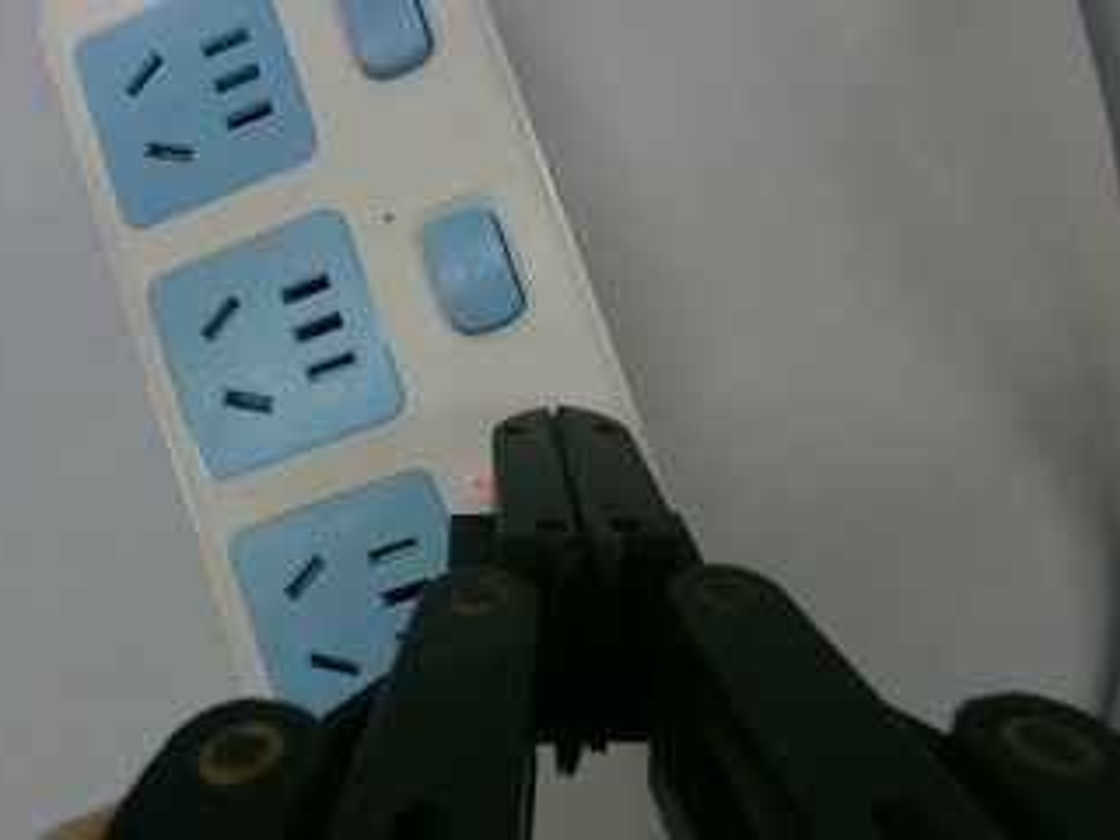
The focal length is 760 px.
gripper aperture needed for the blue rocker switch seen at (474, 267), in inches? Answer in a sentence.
Side to side, the width of the blue rocker switch seen at (474, 267) is about 0.5 in.
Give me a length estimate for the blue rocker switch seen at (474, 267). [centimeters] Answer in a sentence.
Measured along its longest side, the blue rocker switch seen at (474, 267) is about 1.9 cm.
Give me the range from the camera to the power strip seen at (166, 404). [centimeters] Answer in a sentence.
The power strip seen at (166, 404) has a depth from the camera of 12.0 cm.
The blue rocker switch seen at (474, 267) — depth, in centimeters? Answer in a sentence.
Along the camera's viewing axis, the blue rocker switch seen at (474, 267) is 11.3 cm out.
